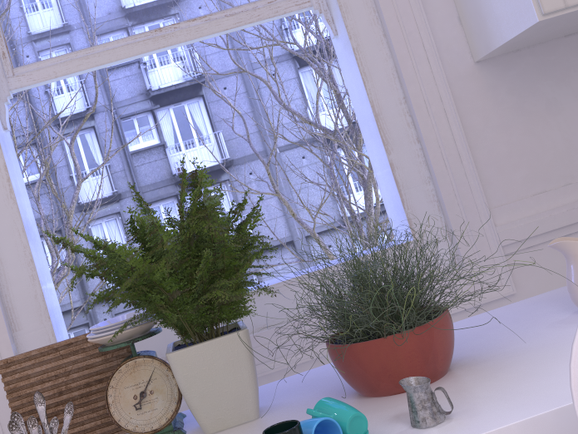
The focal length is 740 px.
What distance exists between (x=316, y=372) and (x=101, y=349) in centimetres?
49

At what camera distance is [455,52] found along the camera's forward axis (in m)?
2.11

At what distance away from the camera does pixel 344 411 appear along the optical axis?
1101 millimetres

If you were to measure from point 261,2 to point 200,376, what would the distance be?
123cm

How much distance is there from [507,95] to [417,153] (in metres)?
0.30

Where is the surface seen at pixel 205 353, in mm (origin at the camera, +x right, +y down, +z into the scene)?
(-158, 258, 1398)

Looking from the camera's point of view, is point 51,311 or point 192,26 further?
point 192,26

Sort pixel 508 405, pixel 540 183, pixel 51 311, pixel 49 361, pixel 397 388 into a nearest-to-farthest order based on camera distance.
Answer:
pixel 508 405, pixel 397 388, pixel 49 361, pixel 51 311, pixel 540 183

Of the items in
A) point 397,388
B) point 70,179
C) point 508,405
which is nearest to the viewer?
point 508,405

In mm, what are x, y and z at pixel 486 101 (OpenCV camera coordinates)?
(556, -327, 2119)

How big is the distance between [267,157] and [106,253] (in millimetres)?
4021

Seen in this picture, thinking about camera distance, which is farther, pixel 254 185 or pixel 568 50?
pixel 254 185

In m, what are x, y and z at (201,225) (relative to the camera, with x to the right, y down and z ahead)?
(-0.16, 0.02, 1.34)

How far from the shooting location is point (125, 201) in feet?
17.2

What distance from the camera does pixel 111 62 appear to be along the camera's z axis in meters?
2.11

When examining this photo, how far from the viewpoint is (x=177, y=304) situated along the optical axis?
141 cm

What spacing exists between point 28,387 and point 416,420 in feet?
3.01

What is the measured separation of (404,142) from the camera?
212 centimetres

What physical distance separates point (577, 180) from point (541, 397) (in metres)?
1.19

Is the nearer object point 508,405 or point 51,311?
point 508,405

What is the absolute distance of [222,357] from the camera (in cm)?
140

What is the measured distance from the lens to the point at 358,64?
83.0 inches

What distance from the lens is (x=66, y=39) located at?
6.91 ft
